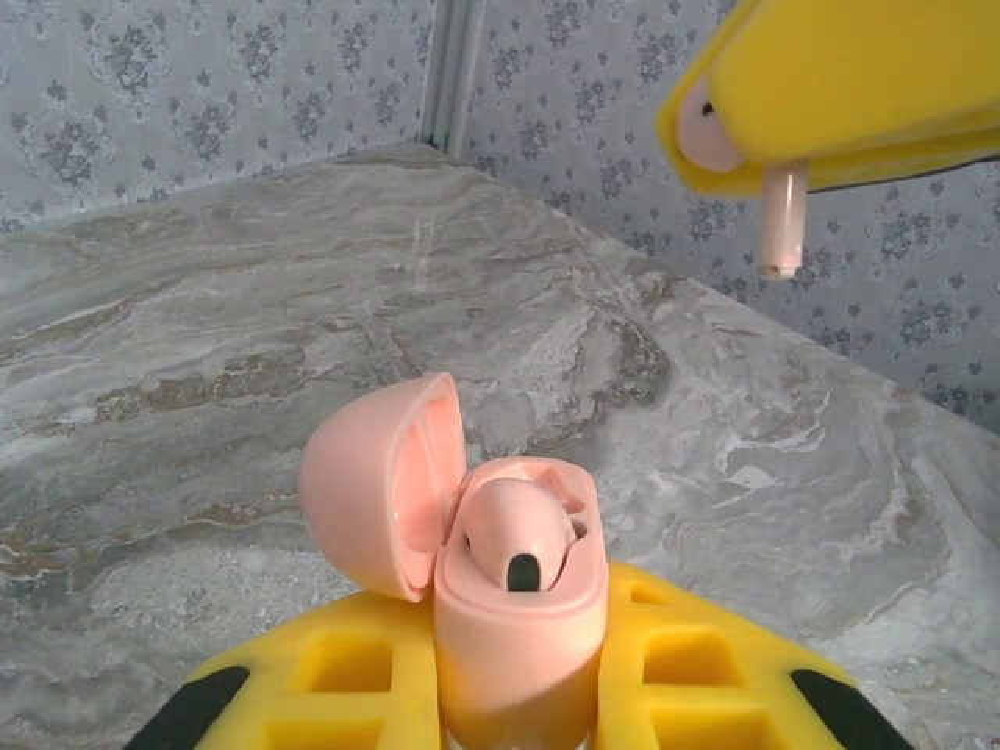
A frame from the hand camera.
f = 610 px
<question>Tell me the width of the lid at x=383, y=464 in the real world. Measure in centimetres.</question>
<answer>1.9 centimetres</answer>
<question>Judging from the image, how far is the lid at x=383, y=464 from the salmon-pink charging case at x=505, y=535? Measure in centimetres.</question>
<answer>1.4 centimetres</answer>
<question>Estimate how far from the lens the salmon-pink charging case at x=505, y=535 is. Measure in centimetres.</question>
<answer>6.2 centimetres</answer>
